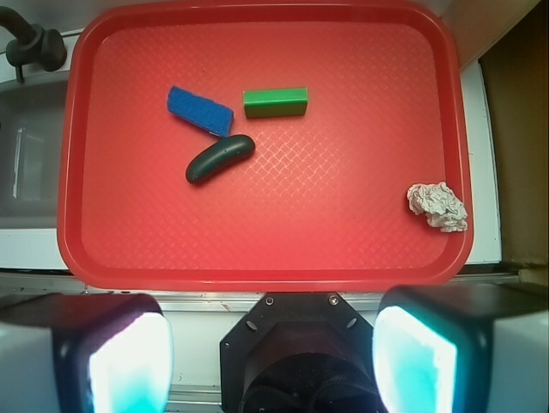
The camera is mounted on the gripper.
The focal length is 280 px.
Q1. Along the viewing direction, how far away is the blue flat sponge at 198,109, in m? Answer in a sentence.
A1. The blue flat sponge at 198,109 has a depth from the camera of 0.267 meters.

Q2. How far does the red plastic tray at 257,249 lie from the point of view of this shot, in m? Answer in a sentence.
A2. The z-distance from the camera to the red plastic tray at 257,249 is 0.279 meters.

Q3. Tell me how far into the scene the plastic pickle at 219,159 sits, measured from the camera. Use m. Answer in a sentence.
A3. From the lens, the plastic pickle at 219,159 is about 0.264 meters away.

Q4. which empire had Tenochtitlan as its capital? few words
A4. the Aztec Empire

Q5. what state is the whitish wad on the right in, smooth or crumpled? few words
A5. crumpled into a wad

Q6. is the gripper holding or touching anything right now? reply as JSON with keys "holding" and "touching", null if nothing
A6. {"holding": null, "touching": null}

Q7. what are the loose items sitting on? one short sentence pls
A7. They're on a red plastic tray with a textured surface.

